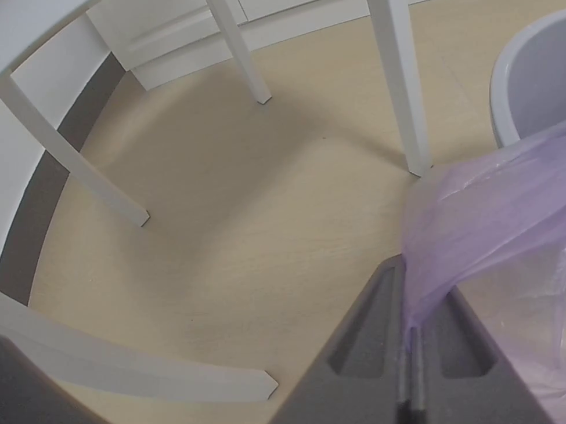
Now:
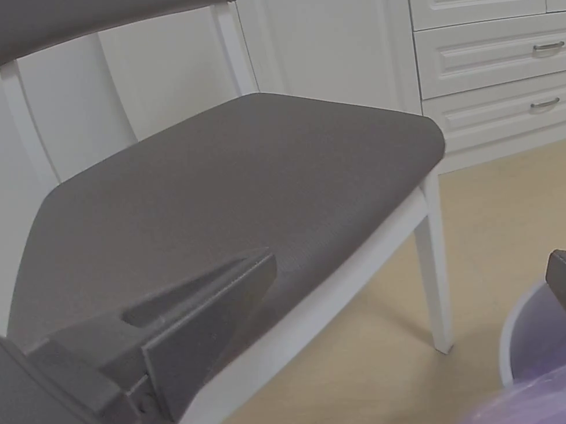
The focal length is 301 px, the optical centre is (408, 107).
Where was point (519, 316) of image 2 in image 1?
[520, 59]
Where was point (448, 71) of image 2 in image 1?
out of view
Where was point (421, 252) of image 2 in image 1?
out of view
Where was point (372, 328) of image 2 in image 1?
[333, 153]
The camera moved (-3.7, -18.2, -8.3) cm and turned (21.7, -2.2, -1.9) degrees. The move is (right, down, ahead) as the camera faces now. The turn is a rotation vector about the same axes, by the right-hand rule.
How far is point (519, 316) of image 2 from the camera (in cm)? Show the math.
Same point in image 1: (520, 59)
Lens distortion: too large to triangulate
Estimated depth ≈ 27.3 cm
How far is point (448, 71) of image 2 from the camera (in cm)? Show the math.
Same point in image 1: out of view, so can't triangulate
Estimated depth ≈ 78.5 cm
